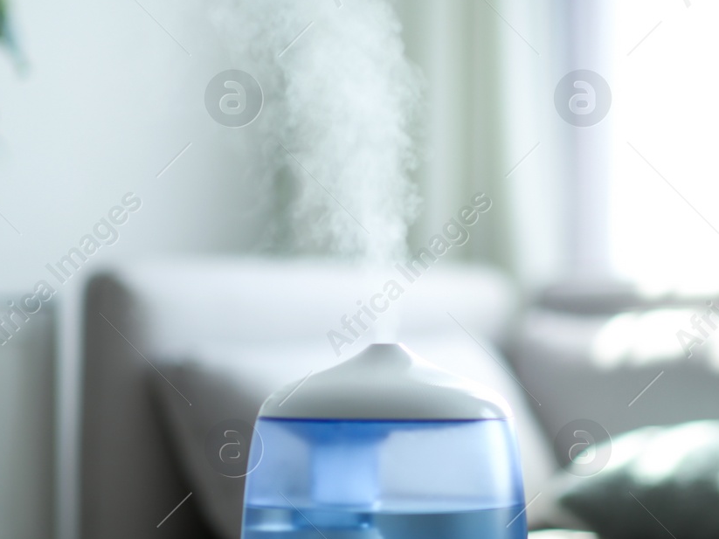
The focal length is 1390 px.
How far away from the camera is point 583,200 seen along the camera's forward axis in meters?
3.09

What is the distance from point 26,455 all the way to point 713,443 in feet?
3.73

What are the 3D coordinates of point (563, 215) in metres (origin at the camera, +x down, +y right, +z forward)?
(-0.12, 0.46, 3.15)

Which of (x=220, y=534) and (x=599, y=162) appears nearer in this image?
(x=220, y=534)

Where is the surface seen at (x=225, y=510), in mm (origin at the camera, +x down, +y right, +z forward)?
(372, -206, 2152)

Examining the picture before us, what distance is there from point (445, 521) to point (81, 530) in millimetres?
1351

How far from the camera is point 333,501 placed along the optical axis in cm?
105

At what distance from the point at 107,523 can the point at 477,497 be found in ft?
4.20

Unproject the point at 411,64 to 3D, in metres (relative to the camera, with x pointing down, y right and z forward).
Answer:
(-0.47, 0.12, 3.20)

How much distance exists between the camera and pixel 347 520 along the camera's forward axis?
104cm

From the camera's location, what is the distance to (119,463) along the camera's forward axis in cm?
223

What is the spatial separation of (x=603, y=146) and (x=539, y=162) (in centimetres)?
18

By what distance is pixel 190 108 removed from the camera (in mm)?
2994

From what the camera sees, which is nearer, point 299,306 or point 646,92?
point 299,306

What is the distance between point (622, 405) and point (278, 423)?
147 cm

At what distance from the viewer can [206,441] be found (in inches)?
85.0

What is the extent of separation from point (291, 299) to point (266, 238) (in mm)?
737

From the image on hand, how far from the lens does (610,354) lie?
99.4 inches

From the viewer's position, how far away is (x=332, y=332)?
2.46 metres

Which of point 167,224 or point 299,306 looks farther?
point 167,224

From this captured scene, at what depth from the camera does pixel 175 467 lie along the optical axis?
7.48 feet
